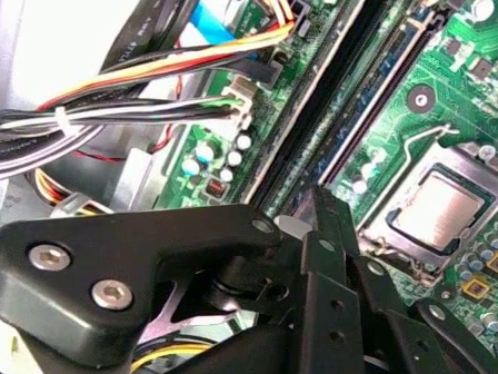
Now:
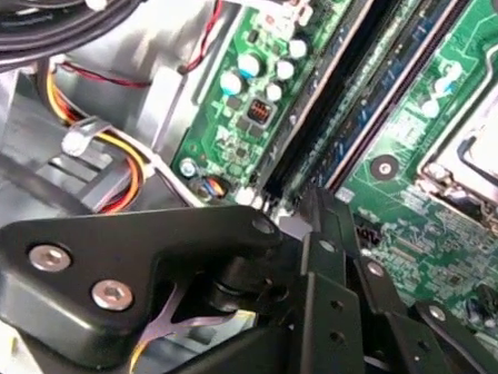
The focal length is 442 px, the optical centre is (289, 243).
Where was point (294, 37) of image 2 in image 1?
[239, 134]
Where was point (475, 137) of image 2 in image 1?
[400, 208]
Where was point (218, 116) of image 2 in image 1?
[183, 188]
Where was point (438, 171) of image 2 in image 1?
[372, 235]
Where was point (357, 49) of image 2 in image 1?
[295, 139]
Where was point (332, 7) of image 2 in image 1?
[274, 105]
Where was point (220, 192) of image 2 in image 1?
hidden
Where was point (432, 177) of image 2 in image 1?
[368, 239]
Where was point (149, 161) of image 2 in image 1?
hidden
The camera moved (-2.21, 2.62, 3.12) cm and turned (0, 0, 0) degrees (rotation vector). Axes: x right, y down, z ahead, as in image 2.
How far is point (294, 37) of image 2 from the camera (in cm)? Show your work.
Same point in image 1: (239, 134)
Lens distortion: small
Without the rotation = (239, 134) rotated by (0, 0, 0) degrees = (239, 134)
Disparity in y = 134 − 37 = 97 px
Pixels from centre = 134 − 243 = -109 px
Depth = (focal length × move down − pixels from centre × move ahead) / disparity = (442 × 2.62 − (-109) × 3.12) / 97 = (1158.04 − (-340.08)) / 97 = 1498.12 / 97 = 15.4 cm
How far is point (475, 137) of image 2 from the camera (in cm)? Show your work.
Same point in image 1: (400, 208)
Lens distortion: small
Without the rotation = (400, 208) rotated by (0, 0, 0) degrees = (400, 208)
Disparity in x = 400 − 475 = -75 px
Pixels from centre = 400 − 289 = 111 px
Depth = (focal length × move right − pixels from centre × move ahead) / disparity = (442 × (-2.21) − 111 × 3.12) / (-75) = (-976.82 − 346.32) / (-75) = -1323.14 / (-75) = 17.6 cm
